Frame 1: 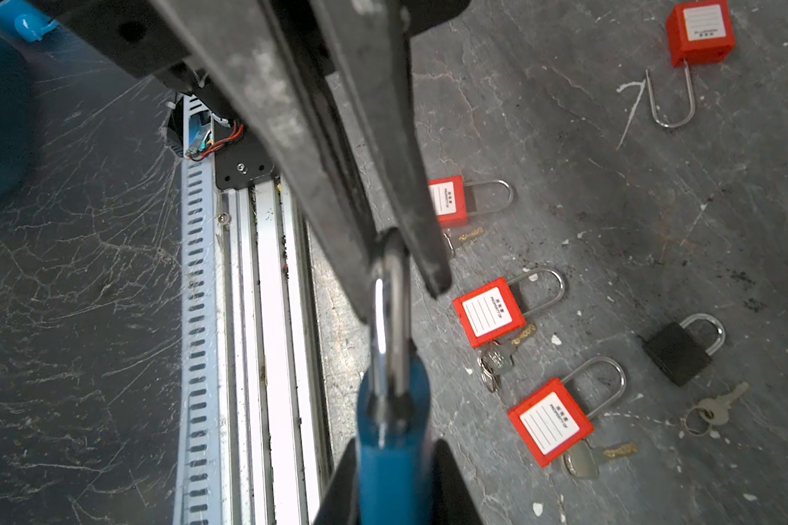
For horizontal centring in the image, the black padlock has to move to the left.
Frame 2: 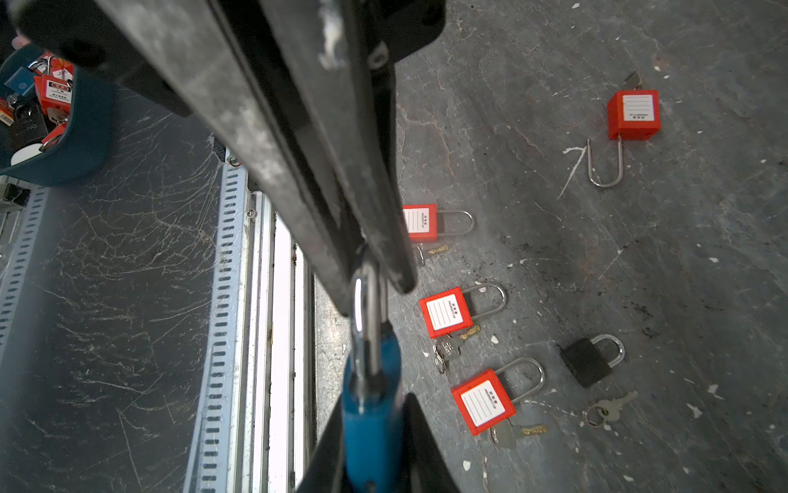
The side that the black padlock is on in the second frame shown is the right.
